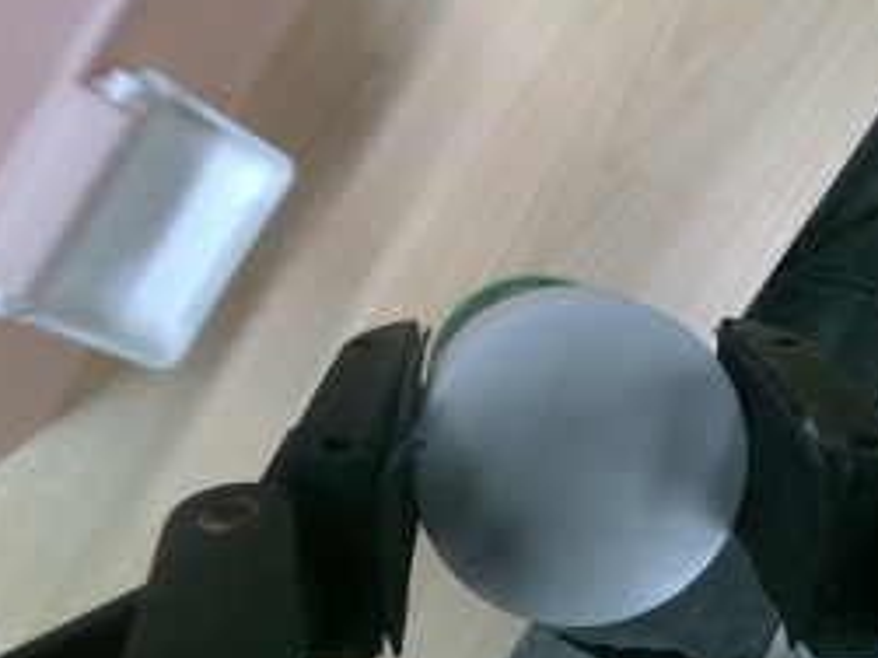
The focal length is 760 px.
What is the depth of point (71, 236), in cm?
11.2
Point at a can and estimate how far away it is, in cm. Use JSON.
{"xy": [571, 449], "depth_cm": 9.0}
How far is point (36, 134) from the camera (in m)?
0.106
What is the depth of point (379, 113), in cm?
23.8
